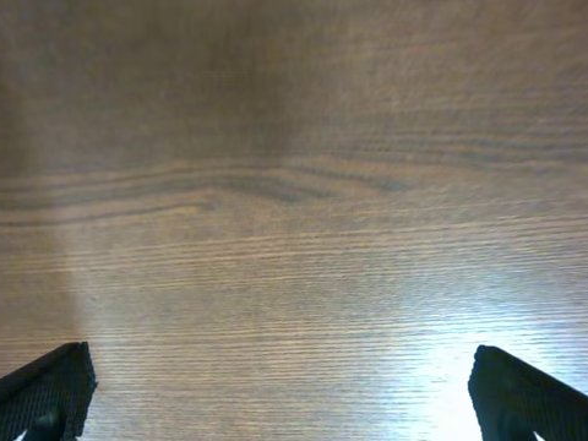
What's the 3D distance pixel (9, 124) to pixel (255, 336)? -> 181mm
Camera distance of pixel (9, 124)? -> 215mm
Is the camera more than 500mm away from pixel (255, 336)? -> no
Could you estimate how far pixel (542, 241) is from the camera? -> 198mm
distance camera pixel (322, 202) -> 205mm
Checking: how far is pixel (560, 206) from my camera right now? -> 196mm
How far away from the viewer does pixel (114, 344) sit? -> 223mm
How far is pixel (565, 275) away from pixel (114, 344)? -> 241mm
